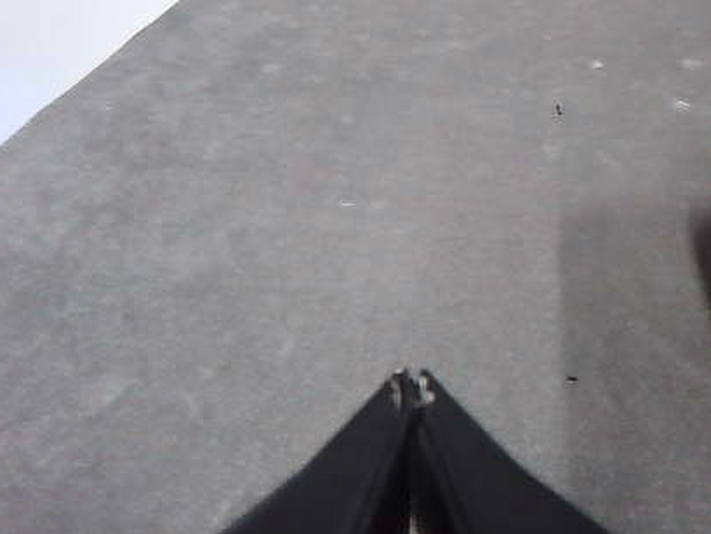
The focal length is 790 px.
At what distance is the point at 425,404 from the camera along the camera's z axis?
0.377 ft

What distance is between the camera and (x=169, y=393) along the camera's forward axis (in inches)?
12.36

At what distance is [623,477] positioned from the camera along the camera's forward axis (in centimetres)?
26.2

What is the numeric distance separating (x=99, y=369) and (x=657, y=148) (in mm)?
318

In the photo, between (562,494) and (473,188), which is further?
(473,188)

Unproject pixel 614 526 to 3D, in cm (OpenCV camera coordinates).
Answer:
(8.1, 8.2, 24.7)

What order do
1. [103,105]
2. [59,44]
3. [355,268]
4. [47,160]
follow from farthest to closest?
[59,44], [103,105], [47,160], [355,268]

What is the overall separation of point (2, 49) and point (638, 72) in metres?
0.63

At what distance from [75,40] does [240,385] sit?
0.61 metres

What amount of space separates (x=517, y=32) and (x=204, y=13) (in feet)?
0.95

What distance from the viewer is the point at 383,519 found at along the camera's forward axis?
9.5 cm

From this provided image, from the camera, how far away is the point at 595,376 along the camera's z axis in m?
0.30

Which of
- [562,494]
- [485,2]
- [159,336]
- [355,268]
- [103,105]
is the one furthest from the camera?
[485,2]

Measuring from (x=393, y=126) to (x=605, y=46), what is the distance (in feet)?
0.66

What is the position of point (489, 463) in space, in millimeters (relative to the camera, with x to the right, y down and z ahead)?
(16, 24, 96)

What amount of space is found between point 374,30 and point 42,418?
44.0 centimetres

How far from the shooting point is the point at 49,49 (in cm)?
81.5

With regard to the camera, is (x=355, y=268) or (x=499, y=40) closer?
(x=355, y=268)

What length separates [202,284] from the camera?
37.1cm

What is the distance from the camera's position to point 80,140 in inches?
20.04

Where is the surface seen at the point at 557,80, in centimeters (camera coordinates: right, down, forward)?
(13.8, -12.8, 53.1)

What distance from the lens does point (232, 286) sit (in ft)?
1.21

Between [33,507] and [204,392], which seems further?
[204,392]
